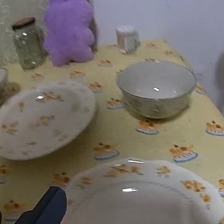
Question: Does point [20, 202] or point [27, 50] sit farther from the camera?
Answer: Point [27, 50].

Question: How far back from the lens is point [169, 118]? Roughly is fine.
Answer: 363 mm.

Question: Need depth of point [87, 120] from the camera. Roughly is fine.
Answer: 333 mm.

Question: Which is closer: point [167, 50], point [1, 133]?
Answer: Point [1, 133].

Question: What distance separates point [74, 14] from the camera? Roughly is fine.
Answer: 520 mm.

Question: In three-dimensional space, how far apart are point [74, 14] and point [169, 118]? Roughly is fine.
Answer: 374 mm.

